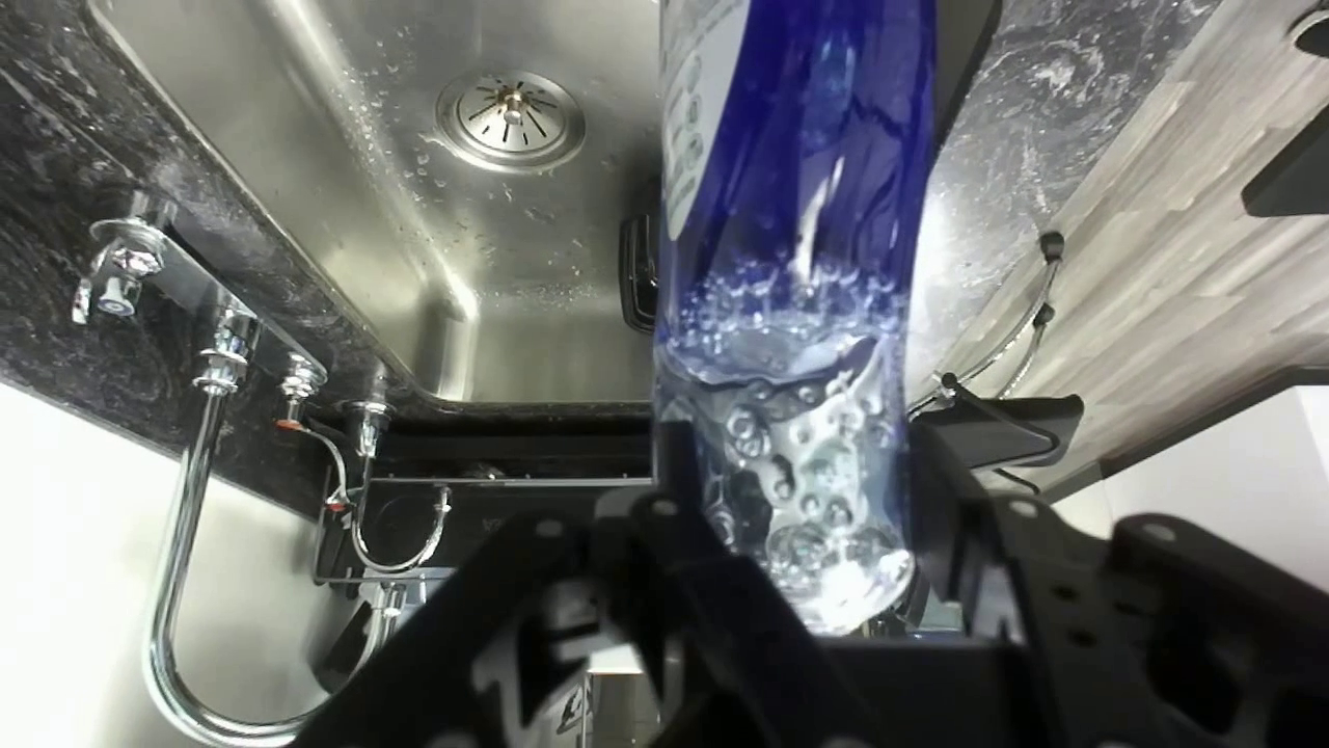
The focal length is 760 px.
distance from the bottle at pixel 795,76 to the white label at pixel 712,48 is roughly 19 mm
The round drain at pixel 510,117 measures 112 mm across.
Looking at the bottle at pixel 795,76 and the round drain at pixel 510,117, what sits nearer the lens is the bottle.
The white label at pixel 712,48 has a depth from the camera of 156 mm.
